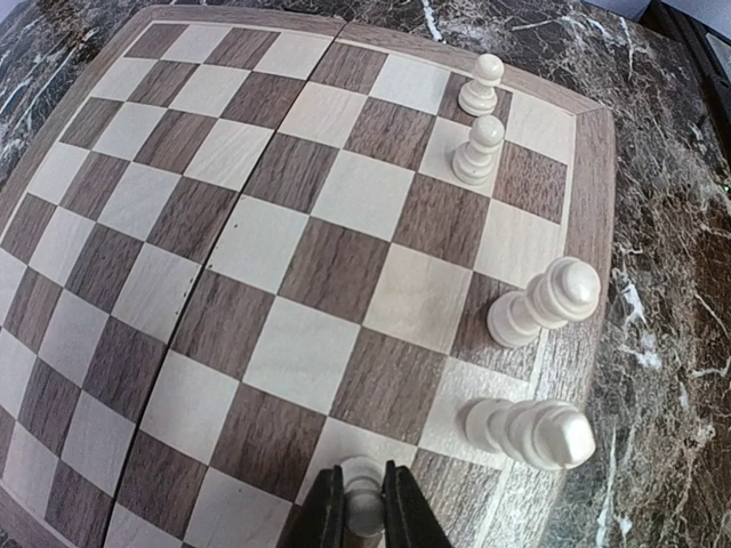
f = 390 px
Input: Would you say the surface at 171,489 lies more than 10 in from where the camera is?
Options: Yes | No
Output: No
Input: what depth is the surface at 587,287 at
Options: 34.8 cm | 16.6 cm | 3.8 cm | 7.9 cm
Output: 7.9 cm
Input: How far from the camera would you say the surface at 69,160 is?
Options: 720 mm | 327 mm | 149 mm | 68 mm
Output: 149 mm
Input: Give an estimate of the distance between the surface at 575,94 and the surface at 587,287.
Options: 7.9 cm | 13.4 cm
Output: 13.4 cm
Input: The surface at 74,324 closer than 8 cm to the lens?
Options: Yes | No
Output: No
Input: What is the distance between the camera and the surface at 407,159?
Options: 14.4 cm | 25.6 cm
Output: 14.4 cm
